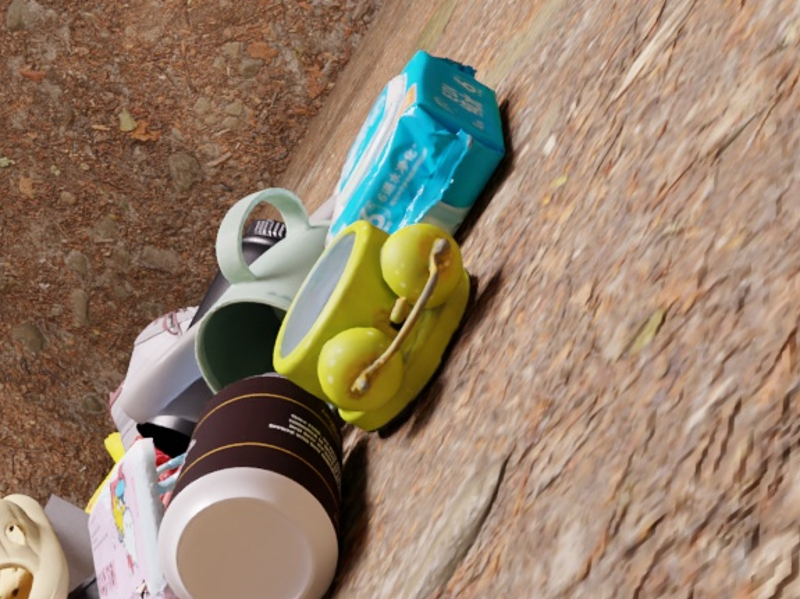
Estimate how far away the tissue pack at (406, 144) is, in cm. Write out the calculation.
Edges: (429, 53), (331, 238)
Physical span across the line of sight: about 10.9 cm
Span in pixels = sqrt((429 - 331)^2 + (238 - 53)^2) = 209 px
Focal length: about 1280 px
Depth = focal length * physical span / span in pixels = 1280 * 10.9 / 209 = 66.8 cm
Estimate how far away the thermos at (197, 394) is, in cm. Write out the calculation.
Edges: (278, 216), (159, 447)
Physical span across the line of sight: about 19.1 cm
Span in pixels = sqrt((278 - 159)^2 + (447 - 216)^2) = 260 px
Depth = focal length * physical span / span in pixels = 1280 * 19.1 / 260 = 94.0 cm
